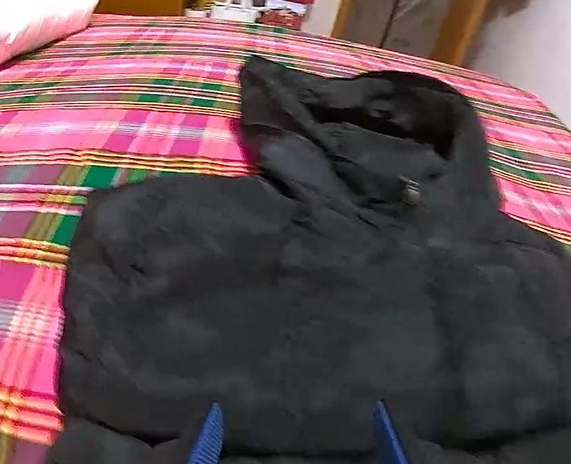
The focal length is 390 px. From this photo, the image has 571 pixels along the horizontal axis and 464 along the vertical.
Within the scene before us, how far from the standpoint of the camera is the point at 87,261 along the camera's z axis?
0.634ft

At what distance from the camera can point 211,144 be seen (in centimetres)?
42.7

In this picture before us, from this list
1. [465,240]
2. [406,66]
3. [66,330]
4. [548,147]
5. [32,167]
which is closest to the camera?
[66,330]

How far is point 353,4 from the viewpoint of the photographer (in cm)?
258.5

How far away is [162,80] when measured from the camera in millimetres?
575

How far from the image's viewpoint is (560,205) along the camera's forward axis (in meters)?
0.526

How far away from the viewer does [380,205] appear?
0.323 m

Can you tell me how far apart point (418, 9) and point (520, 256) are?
3.027m

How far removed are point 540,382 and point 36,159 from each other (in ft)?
1.647

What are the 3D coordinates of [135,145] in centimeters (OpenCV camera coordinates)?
(-16.1, -9.9, 40.2)

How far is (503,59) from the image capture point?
2.071 metres

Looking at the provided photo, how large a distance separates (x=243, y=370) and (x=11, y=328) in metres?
0.169

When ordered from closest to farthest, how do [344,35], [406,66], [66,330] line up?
[66,330] < [406,66] < [344,35]

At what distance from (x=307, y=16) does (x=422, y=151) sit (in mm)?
2450

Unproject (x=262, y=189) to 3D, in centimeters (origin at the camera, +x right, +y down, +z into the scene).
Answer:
(-1.8, -3.4, 30.8)

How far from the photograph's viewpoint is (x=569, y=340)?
10.01 inches

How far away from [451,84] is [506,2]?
6.341 ft

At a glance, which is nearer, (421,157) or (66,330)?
(66,330)

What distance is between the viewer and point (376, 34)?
276.7 cm

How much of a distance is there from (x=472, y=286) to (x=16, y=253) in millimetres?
361

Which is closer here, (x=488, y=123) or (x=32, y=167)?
(x=32, y=167)

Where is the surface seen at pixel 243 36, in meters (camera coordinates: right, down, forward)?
(-0.104, -0.499, 0.903)
